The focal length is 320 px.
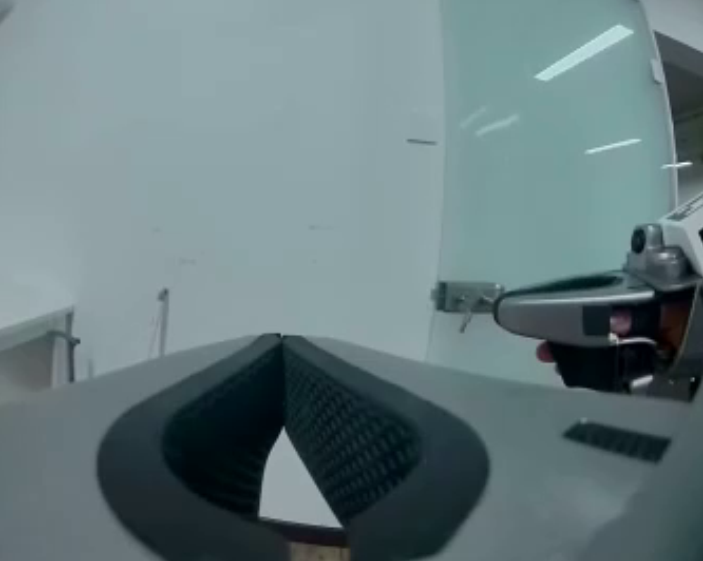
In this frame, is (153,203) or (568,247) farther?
(568,247)

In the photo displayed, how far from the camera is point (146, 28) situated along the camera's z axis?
0.719 meters

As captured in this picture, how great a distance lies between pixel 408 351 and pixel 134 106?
1.180 meters

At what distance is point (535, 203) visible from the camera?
0.923 meters

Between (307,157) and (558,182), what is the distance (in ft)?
2.577

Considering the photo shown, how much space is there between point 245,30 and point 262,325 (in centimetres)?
94.7

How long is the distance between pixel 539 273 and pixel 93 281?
4.714 feet

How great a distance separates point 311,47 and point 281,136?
307 mm

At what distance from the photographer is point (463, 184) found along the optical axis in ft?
2.967

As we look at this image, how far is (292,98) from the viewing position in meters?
0.821

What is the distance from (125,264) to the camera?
2.902ft

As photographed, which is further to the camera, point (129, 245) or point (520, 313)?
point (129, 245)

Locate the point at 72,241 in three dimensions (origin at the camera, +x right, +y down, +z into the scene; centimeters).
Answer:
(-95.4, -7.3, 85.5)

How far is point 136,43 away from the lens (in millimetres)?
729

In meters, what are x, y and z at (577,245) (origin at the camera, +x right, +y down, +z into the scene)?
(0.722, -0.070, 0.962)

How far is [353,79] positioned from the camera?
0.823m

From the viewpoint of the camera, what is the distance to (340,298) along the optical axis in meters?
0.948

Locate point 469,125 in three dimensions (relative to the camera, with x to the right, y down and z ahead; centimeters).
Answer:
(37.0, -43.7, 86.8)

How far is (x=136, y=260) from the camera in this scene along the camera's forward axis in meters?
0.884

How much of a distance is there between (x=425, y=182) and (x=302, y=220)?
14.68 inches

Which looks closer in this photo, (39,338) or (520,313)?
(520,313)
